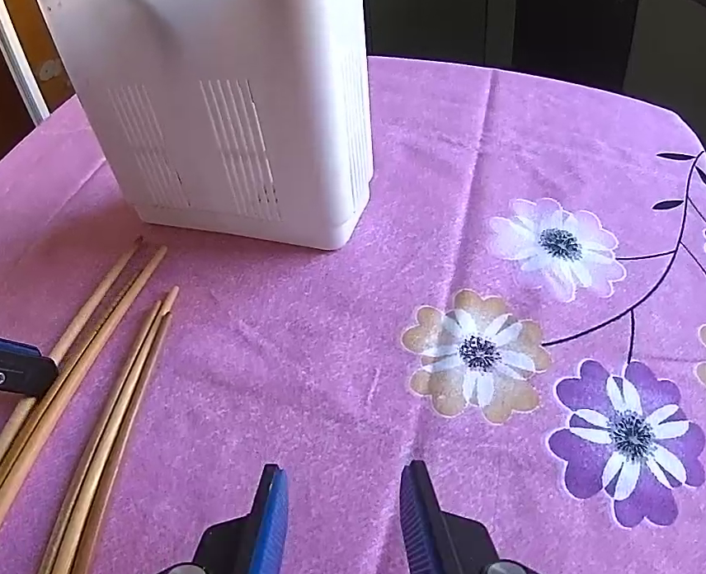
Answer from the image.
Along the viewing direction, how far away is the surface at 598,485 (cm)? Answer: 16.1 centimeters.
which of the surface at 488,252 and the surface at 23,238 does the camera see from farther away Answer: The surface at 23,238.
What is the Euclidean distance between the surface at 190,279 and the surface at 430,94 (cm)? Answer: 22.9 centimeters.
Need depth of the surface at 190,279 from the camera. I need it in cm. Answer: 24.7 centimeters.
